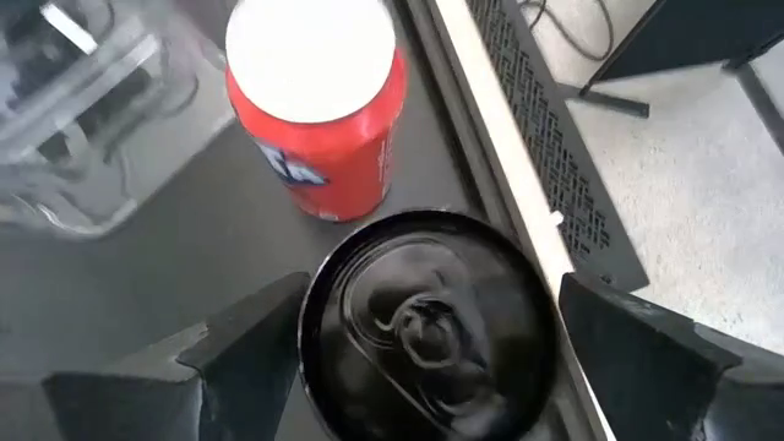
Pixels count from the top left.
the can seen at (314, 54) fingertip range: 0.08 metres
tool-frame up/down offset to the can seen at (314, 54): 0.06 metres up
